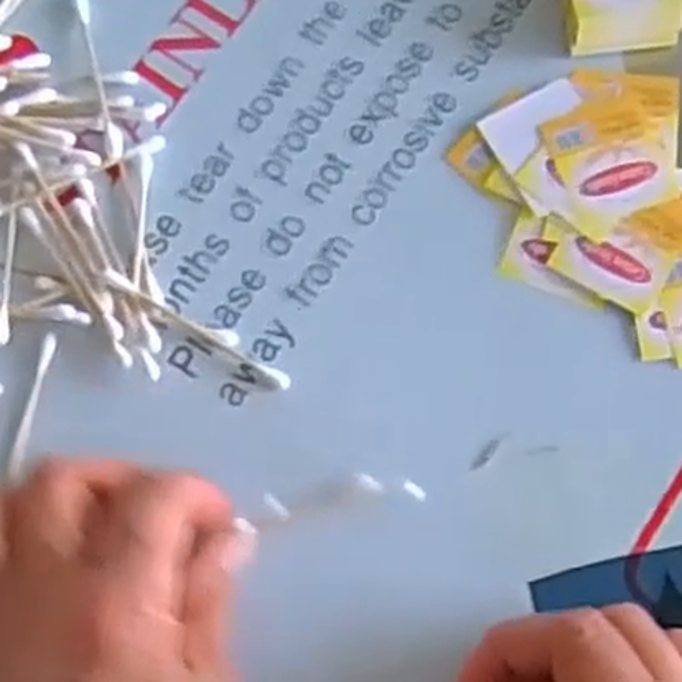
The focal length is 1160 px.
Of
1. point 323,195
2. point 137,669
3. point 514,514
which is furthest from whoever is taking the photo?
point 323,195

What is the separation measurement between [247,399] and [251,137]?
98 mm

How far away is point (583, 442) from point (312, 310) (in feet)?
0.346

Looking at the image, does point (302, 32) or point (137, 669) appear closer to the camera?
point (137, 669)

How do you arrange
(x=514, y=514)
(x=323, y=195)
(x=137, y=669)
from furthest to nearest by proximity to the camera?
1. (x=323, y=195)
2. (x=514, y=514)
3. (x=137, y=669)

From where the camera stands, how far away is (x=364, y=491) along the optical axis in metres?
0.382

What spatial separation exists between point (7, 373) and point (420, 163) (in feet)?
0.533

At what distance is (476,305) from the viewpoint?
1.329 feet

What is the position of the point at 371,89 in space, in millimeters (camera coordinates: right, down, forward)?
(11, -93, 432)

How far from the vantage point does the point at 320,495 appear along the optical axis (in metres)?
0.382

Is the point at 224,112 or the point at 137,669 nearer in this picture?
the point at 137,669

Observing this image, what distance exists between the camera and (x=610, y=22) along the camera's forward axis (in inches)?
16.25

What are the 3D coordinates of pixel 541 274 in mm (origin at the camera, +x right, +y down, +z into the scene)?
(71, -24, 406)

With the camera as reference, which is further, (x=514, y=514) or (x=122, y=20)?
(x=122, y=20)

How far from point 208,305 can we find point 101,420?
2.12 inches

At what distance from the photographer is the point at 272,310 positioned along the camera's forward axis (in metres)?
0.412

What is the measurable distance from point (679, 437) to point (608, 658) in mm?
92

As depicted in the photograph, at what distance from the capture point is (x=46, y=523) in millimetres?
350

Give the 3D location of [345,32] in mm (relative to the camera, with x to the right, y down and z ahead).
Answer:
(2, -116, 439)

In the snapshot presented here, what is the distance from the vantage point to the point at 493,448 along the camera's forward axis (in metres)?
0.391

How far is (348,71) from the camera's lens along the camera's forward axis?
434 millimetres

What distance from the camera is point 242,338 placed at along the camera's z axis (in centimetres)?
40.9

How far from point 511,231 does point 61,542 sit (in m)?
0.185
